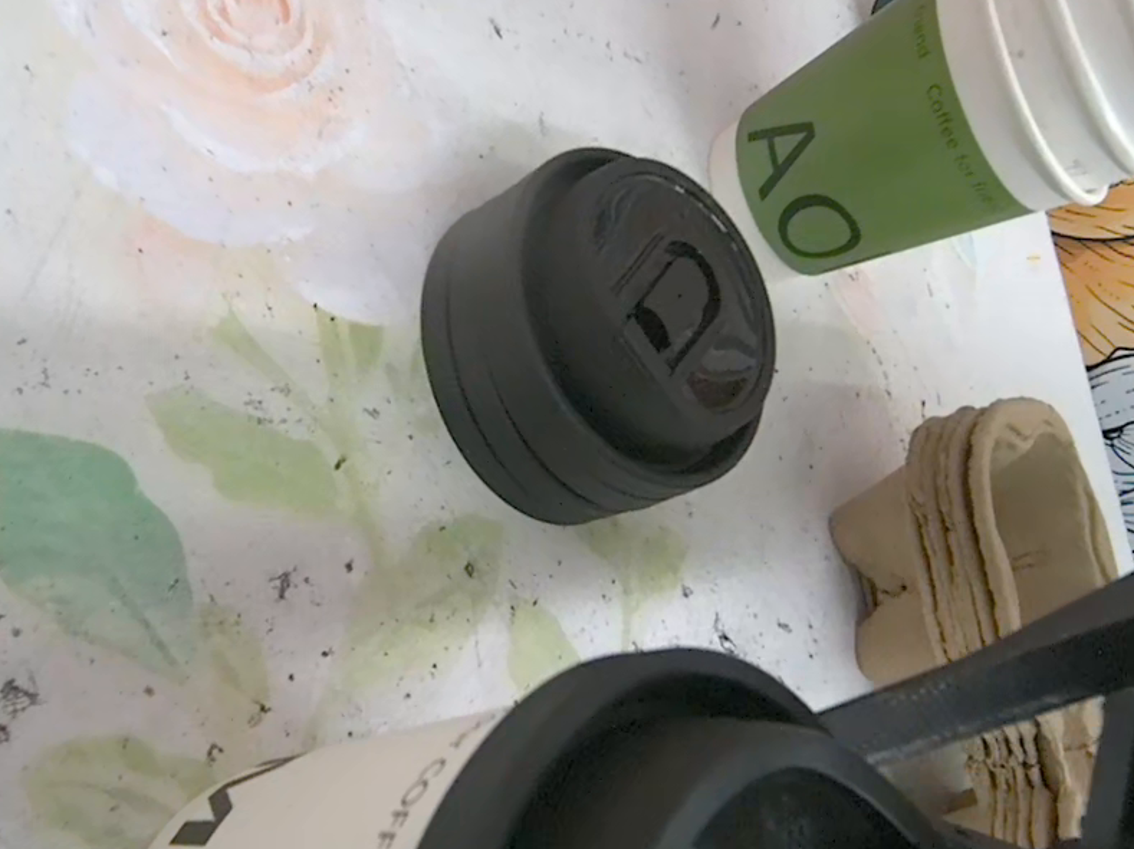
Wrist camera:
Input: Quick one: depth of the round black plastic sip lid located at [595, 311]?
Output: 221 millimeters
Input: Tell me if the round black plastic sip lid located at [595, 311] would slide into a 140 millimeters opening without touching the sides. (Y/N)
Output: Y
